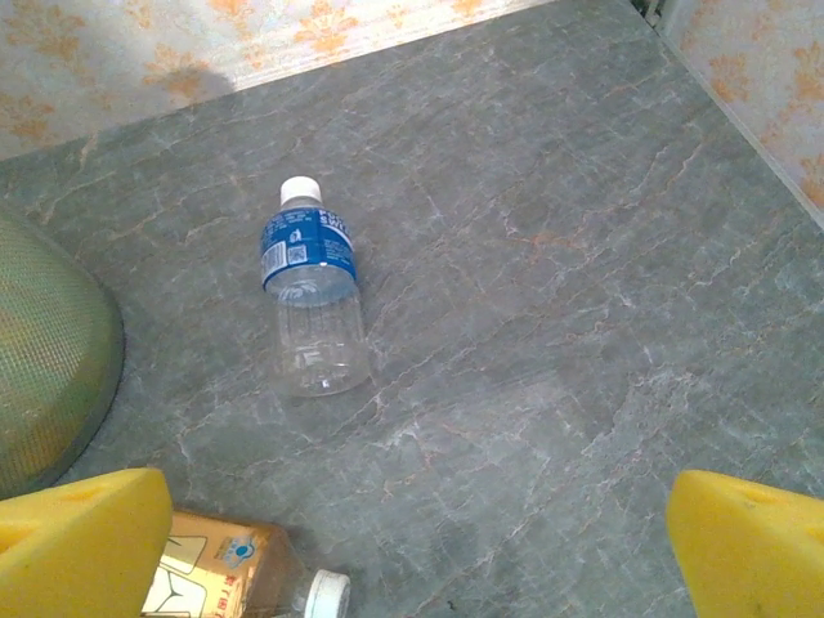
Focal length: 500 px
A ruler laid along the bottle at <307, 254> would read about one hundred sixty-three millimetres.
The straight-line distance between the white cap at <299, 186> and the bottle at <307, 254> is seventy-four millimetres.
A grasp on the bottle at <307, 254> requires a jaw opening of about fifty-nine millimetres.
